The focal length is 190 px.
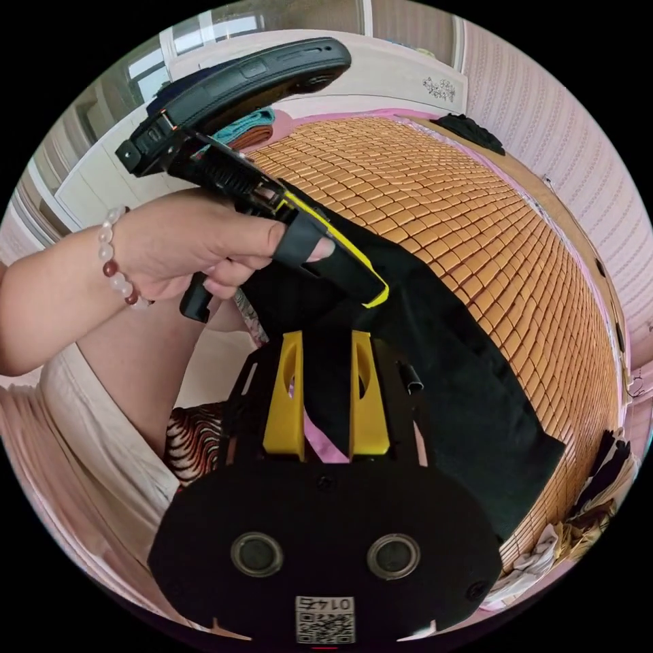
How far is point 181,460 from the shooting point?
0.19m

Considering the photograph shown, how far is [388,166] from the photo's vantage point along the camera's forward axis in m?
0.37

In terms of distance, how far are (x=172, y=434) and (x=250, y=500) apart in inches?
11.18

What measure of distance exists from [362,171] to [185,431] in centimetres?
61.7

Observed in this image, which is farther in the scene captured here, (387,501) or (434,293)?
(434,293)

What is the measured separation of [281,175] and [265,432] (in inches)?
20.00

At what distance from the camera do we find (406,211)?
30.0 cm

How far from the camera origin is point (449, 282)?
0.25 metres

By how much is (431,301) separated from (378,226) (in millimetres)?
160

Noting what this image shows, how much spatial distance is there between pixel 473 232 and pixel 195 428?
62.2cm

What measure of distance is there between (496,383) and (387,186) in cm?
41.3

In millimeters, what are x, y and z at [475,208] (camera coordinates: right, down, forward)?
(357, -302, 320)

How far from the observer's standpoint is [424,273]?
234 mm

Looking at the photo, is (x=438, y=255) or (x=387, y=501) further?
(x=438, y=255)

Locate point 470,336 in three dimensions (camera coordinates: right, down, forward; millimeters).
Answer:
(184, 3, 208)

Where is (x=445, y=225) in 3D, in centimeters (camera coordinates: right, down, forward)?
(22.5, -20.6, 29.0)

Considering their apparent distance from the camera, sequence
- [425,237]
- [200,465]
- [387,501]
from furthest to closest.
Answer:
[425,237] > [200,465] > [387,501]

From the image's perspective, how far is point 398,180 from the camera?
34.2cm

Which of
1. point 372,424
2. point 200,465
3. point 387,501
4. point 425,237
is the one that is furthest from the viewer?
point 425,237

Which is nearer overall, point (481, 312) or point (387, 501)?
point (387, 501)

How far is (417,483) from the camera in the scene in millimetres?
42

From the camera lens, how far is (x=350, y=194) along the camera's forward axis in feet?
1.05

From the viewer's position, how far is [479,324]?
0.23 metres
